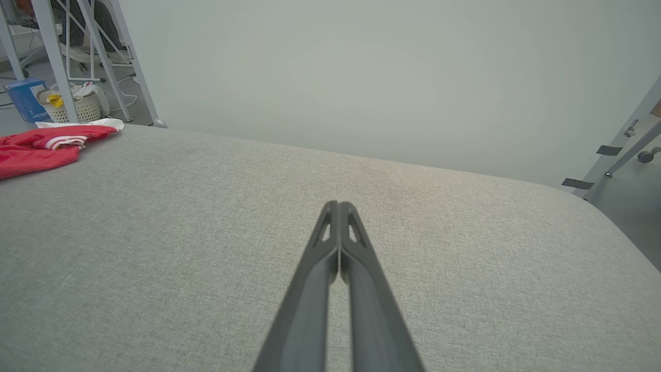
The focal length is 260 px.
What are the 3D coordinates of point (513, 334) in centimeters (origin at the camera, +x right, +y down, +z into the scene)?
(15.5, 12.6, 20.7)

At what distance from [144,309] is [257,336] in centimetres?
9.8

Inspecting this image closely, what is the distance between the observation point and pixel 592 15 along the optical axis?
374 millimetres

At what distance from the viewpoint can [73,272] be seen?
0.224 metres

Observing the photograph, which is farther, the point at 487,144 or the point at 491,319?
the point at 487,144

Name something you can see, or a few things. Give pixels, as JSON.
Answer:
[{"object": "garment", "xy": [41, 147]}]

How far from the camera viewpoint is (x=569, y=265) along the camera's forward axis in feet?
0.882

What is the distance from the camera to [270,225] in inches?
10.83

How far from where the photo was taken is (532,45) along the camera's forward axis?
0.420 meters

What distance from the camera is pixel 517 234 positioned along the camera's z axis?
0.300 metres

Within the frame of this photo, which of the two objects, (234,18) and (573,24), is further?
(234,18)

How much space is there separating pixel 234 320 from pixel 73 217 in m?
0.236

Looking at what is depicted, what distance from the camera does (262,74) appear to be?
580 millimetres

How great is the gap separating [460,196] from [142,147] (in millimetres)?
489

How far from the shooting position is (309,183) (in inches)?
13.39

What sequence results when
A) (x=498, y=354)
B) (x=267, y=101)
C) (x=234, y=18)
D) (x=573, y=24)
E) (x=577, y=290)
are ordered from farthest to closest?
(x=267, y=101), (x=234, y=18), (x=573, y=24), (x=577, y=290), (x=498, y=354)

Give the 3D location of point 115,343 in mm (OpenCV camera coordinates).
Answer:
(-160, 119, 182)

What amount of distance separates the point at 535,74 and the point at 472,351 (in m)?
0.486
